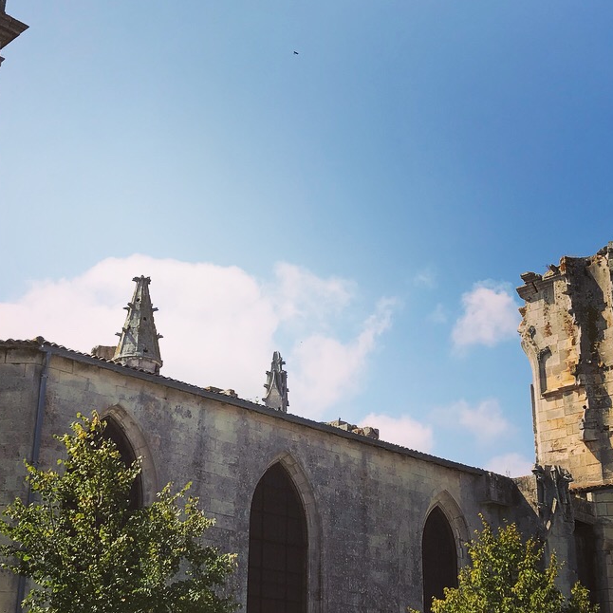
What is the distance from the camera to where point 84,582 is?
10.7 m

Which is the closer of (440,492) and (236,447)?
(236,447)

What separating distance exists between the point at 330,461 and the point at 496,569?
4819mm

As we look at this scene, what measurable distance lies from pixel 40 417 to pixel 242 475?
419cm

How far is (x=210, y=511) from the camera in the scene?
56.2ft

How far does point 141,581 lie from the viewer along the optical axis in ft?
35.7

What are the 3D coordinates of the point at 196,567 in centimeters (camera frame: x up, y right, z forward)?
(-307, -128, 1183)

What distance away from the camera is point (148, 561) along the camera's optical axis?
36.4ft

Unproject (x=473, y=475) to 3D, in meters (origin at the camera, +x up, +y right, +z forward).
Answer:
(-3.75, 3.67, 22.66)

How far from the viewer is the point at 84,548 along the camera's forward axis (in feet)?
36.2

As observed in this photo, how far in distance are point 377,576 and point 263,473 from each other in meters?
3.35

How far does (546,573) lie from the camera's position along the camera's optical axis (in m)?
15.6

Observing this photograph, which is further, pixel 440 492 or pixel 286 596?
pixel 440 492

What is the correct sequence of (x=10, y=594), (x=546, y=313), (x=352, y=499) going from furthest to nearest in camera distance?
(x=546, y=313), (x=352, y=499), (x=10, y=594)

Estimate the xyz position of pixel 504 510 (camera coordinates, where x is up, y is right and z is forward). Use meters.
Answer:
(-4.56, 4.39, 22.84)

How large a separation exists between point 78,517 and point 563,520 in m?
13.8

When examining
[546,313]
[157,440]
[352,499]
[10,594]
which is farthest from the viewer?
[546,313]

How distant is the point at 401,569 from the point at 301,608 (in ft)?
8.99

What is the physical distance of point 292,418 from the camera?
1889cm

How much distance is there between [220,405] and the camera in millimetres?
17885

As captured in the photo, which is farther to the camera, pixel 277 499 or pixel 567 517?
pixel 567 517

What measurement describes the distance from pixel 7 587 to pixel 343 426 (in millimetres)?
12327

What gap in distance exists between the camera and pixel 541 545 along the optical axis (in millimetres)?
20908
